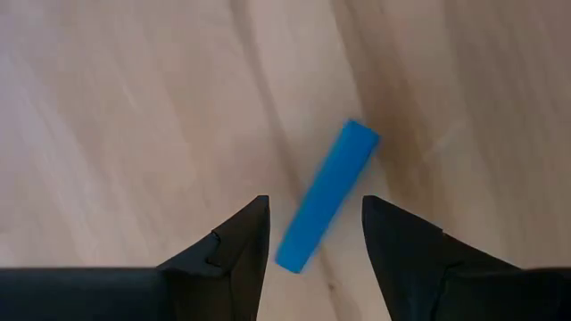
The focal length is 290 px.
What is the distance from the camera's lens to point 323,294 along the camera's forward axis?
0.165 m

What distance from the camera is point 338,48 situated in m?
0.143

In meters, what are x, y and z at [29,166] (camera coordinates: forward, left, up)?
(0.172, 0.155, -0.002)

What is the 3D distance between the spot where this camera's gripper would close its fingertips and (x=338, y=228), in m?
0.054

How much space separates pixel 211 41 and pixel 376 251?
127 mm

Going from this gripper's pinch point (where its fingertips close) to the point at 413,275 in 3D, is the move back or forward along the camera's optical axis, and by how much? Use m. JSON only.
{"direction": "back", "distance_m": 0.039}

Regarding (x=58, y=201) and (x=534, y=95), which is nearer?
(x=534, y=95)

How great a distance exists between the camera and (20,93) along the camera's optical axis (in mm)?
165

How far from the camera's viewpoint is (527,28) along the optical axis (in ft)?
0.437

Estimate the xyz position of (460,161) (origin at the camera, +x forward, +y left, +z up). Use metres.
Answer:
(0.146, -0.088, 0.001)

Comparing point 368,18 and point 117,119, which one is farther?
point 117,119

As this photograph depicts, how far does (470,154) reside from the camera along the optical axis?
14.5cm

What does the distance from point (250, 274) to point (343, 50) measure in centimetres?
11.5

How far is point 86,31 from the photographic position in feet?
0.509

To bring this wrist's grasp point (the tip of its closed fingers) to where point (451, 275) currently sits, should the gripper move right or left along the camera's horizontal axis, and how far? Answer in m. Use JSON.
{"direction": "right", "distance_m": 0.022}

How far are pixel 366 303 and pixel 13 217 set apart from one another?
0.220m

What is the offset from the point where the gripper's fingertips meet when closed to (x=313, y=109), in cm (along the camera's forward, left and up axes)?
(4.0, -0.3, 4.7)

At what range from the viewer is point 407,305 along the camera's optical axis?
0.241 feet

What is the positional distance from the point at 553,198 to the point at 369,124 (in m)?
0.099

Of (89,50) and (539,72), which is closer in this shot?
(539,72)

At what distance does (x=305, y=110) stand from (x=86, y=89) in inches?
4.84

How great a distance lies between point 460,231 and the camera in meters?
0.151

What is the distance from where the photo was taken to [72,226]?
175 mm

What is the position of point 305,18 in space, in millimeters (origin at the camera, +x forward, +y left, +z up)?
(143, -9, 72)

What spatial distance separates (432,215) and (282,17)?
0.419 ft
